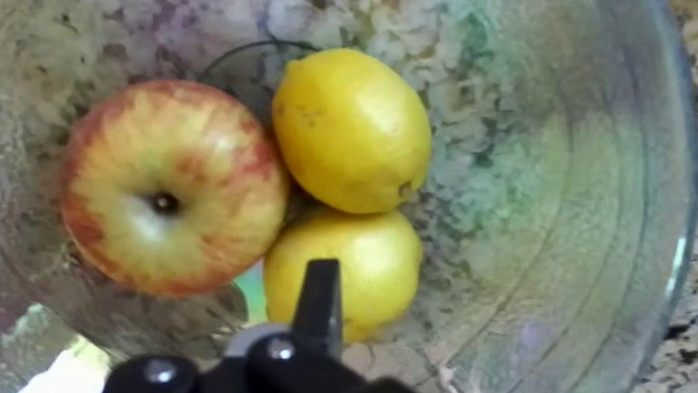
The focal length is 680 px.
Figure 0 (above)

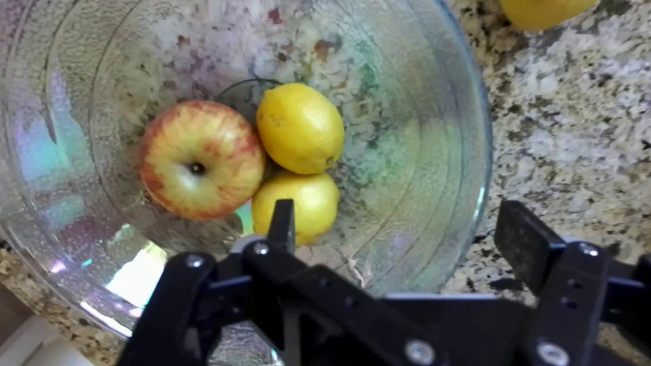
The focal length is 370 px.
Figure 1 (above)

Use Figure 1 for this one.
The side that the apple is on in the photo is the left.
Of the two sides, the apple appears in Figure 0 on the left.
